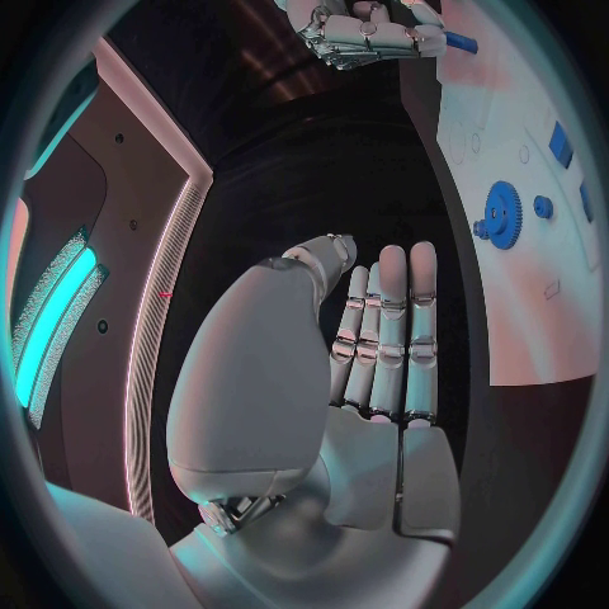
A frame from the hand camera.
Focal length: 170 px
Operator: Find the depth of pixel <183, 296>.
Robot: 1081 millimeters
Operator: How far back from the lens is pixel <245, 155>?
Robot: 1183 millimeters
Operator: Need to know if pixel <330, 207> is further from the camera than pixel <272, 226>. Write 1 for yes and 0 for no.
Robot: 0
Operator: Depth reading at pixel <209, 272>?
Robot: 997 millimeters
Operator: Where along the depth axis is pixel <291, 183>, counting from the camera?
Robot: 880 millimeters
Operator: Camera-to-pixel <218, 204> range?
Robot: 1152 millimeters
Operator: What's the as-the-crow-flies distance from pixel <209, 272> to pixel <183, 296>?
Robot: 324 millimeters
